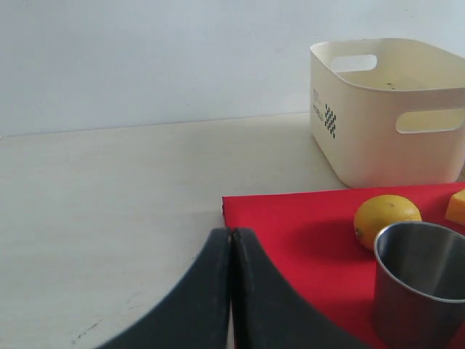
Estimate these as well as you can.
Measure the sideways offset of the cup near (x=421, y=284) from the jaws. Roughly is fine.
0.16 m right

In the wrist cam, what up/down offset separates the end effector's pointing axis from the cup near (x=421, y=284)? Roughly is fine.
0.13 m down

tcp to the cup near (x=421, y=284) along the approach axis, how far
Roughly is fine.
0.14 m

